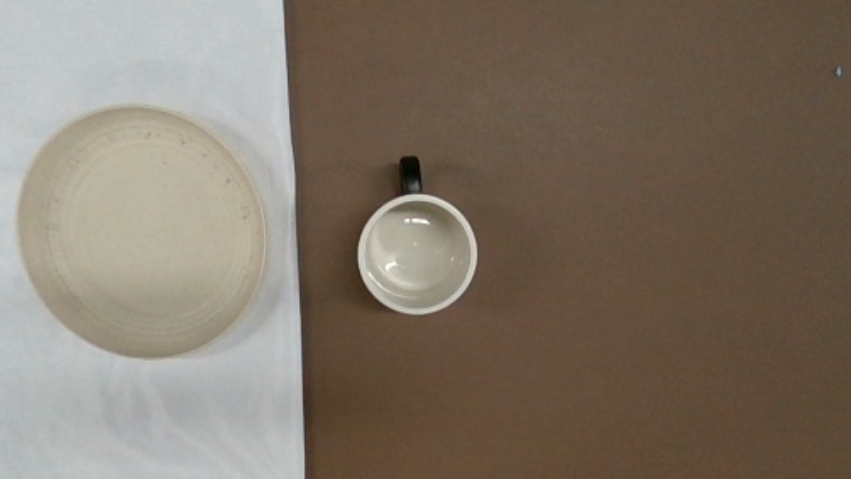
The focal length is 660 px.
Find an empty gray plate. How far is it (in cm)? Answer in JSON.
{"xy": [144, 229], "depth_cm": 60.0}
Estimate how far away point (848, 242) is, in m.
0.586
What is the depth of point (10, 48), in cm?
57.4
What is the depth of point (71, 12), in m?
0.565
